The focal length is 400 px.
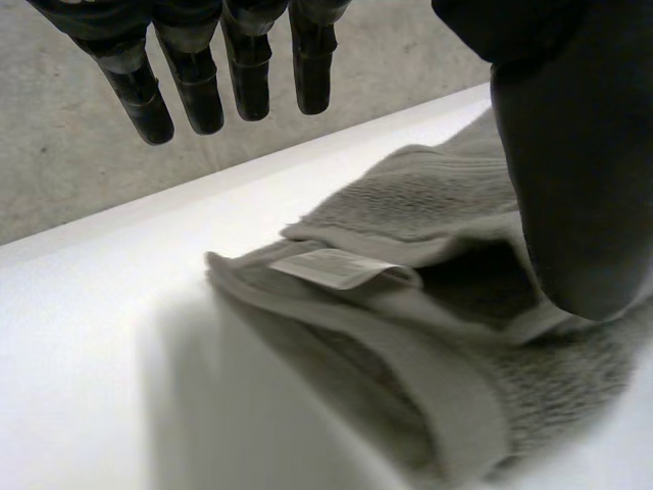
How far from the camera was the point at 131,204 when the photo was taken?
1.833 feet

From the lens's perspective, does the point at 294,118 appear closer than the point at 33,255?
No

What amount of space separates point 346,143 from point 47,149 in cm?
41.2

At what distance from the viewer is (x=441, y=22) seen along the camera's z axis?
2.541 ft

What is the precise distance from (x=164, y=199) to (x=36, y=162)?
0.17 metres

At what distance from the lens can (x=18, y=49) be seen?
0.49m

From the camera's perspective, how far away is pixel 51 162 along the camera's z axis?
1.747 ft

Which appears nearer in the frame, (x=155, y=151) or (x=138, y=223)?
(x=138, y=223)

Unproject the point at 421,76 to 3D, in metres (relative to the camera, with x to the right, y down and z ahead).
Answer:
(0.185, -0.339, 0.783)

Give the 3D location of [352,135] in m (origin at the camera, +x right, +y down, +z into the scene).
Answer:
(0.042, -0.188, 0.665)

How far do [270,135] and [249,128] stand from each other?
0.04 metres

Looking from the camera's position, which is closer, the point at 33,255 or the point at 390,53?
the point at 33,255

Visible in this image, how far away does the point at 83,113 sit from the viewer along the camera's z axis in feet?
1.75

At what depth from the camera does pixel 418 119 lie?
68.8 centimetres

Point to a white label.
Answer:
(332, 266)

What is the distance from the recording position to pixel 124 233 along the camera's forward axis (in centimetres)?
42.6

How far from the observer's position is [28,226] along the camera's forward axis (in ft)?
1.76

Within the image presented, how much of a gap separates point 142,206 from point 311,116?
324 mm
